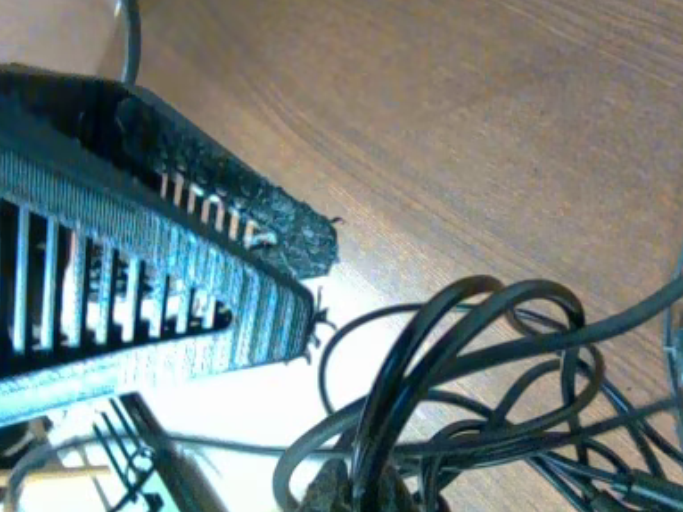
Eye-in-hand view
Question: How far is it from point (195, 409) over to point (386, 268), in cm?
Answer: Approx. 24.7 centimetres

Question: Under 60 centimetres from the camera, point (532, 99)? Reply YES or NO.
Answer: YES

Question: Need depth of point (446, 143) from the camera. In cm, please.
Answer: Approx. 43.9 centimetres

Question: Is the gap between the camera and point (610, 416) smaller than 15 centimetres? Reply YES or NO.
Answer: NO

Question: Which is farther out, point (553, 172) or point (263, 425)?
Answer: Point (263, 425)

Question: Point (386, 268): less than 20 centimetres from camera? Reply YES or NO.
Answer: NO

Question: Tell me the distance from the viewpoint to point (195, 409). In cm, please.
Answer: Approx. 55.7 centimetres

